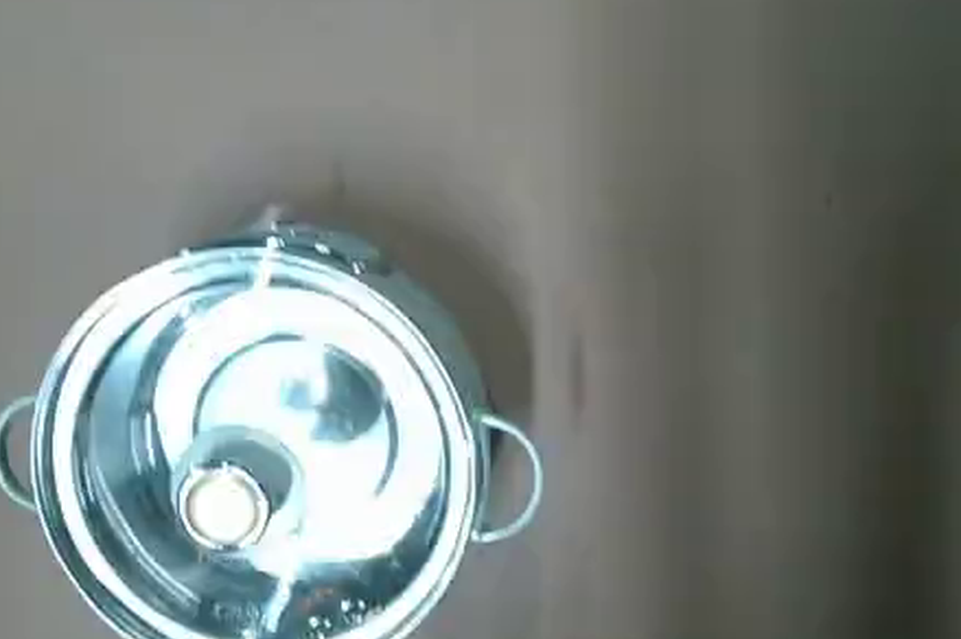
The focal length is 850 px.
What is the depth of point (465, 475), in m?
0.471
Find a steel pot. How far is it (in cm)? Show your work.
Position in the image: (261, 467)
Opposite edges: (107, 289), (422, 621)
Apparent size = sqrt((422 - 107)^2 + (621 - 289)^2) = 458 px
Actual size ≈ 24.9 cm
Distance from the camera = focal length * actual size / apparent size = 850 * 24.9 / 458 = 46.2 cm
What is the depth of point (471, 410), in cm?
48.0
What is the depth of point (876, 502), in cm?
58.3
